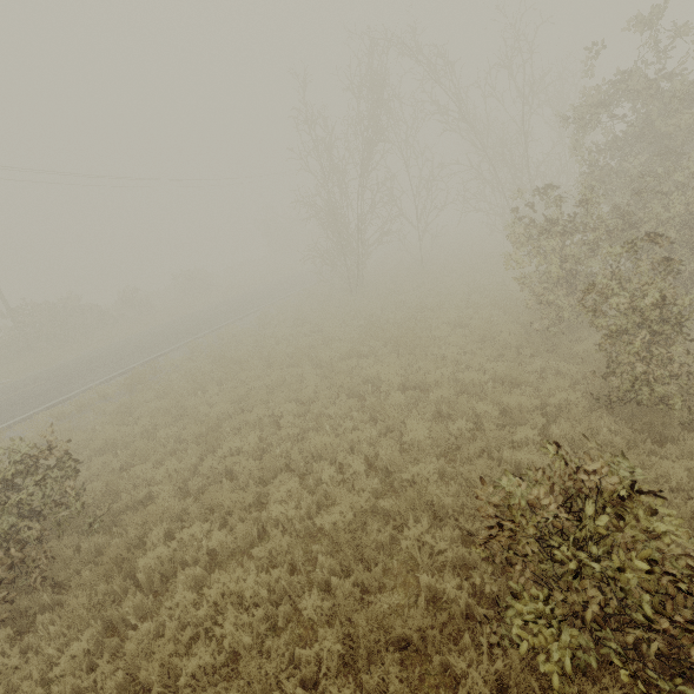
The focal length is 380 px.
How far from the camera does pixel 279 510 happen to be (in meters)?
6.17

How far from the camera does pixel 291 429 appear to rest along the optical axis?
9.05 metres

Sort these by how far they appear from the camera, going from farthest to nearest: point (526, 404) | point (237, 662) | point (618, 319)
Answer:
point (526, 404), point (618, 319), point (237, 662)

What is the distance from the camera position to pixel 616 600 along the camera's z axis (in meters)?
3.10

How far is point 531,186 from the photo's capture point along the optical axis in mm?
19637

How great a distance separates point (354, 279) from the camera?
71.9 ft

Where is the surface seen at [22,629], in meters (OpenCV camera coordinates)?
(-4.73, 4.12, 5.65)

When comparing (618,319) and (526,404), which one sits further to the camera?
(526,404)

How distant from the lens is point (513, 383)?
869 cm

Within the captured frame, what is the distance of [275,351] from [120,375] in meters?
7.39

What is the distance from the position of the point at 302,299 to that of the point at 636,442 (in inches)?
769

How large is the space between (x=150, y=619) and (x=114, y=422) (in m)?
7.02

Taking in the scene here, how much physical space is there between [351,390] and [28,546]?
23.3 feet

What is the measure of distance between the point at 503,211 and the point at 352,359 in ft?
49.8

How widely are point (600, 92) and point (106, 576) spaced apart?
16551mm

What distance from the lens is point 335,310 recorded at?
18.4 m

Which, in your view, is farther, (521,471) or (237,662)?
(521,471)

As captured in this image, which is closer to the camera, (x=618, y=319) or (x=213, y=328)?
(x=618, y=319)

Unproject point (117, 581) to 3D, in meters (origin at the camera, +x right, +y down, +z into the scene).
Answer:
(-3.43, 3.49, 5.74)

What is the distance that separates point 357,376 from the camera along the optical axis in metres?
10.9

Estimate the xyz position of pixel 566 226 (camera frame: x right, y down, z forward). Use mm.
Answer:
(5362, -2947, 9100)

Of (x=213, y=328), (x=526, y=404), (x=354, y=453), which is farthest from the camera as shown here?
(x=213, y=328)

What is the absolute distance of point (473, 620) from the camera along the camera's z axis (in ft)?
14.5
